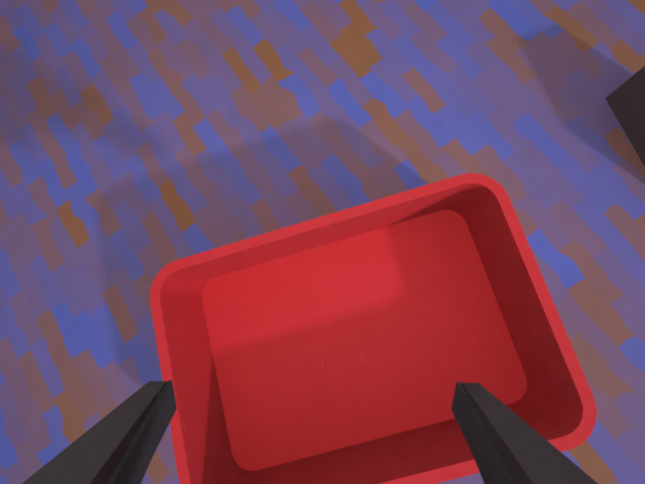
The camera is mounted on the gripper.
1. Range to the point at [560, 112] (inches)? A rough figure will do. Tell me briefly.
It's 9 inches away.
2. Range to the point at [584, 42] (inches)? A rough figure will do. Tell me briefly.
It's 9 inches away.
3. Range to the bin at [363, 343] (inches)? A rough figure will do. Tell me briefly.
It's 8 inches away.
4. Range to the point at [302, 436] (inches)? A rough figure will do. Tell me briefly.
It's 8 inches away.
